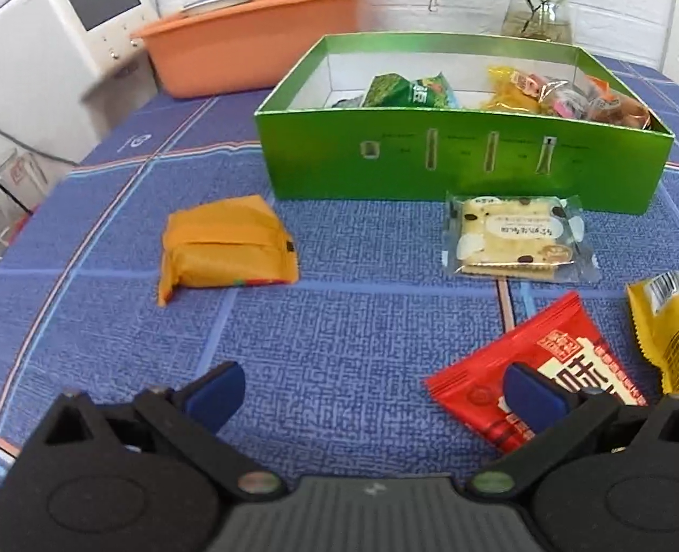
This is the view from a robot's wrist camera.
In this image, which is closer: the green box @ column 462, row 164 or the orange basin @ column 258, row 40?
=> Closer: the green box
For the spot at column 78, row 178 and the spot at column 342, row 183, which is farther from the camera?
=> That's the spot at column 78, row 178.
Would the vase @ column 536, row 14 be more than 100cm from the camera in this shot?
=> Nope.
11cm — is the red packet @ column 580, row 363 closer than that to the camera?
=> Nope.
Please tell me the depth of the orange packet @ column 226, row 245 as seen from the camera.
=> Around 22.8cm.
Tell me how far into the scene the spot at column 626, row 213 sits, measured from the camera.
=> 23.2cm, roughly.
